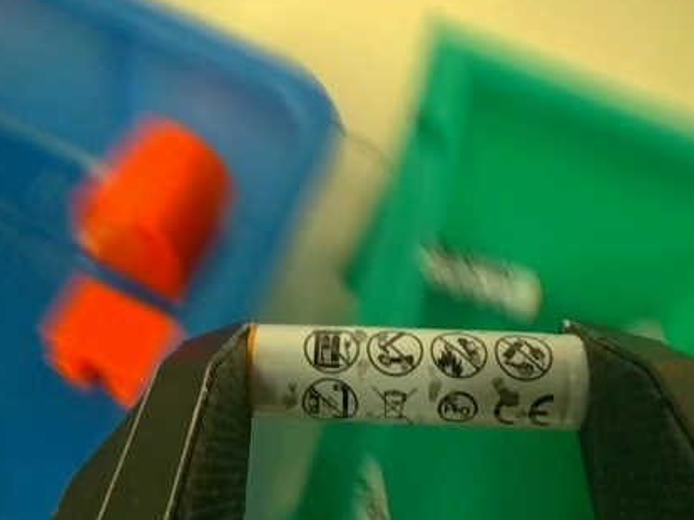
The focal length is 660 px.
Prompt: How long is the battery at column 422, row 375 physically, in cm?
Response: 4.6cm

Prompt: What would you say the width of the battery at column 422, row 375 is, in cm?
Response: 1.3cm

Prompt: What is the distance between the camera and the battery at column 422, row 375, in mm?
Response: 92mm

